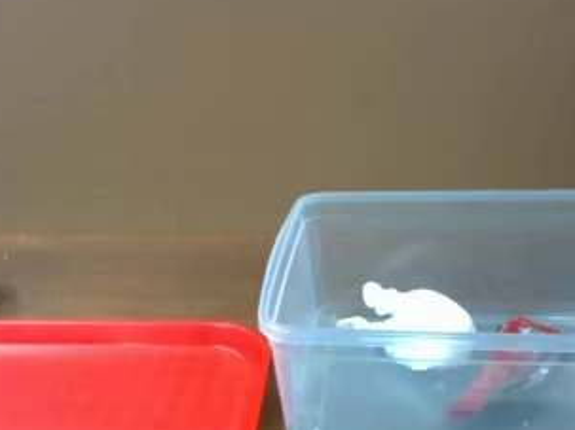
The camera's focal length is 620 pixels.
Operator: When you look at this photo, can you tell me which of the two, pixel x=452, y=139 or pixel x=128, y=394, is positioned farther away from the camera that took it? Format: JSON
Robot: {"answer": "pixel x=452, y=139"}
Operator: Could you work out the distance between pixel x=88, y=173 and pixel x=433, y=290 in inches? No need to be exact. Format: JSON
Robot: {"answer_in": 15}
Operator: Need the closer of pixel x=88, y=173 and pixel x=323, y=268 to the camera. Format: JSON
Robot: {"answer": "pixel x=323, y=268"}
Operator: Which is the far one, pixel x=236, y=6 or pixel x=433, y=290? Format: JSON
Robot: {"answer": "pixel x=236, y=6"}
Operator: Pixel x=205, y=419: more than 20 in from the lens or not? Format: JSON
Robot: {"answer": false}
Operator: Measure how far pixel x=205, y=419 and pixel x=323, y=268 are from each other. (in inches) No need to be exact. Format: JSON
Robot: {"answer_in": 5}
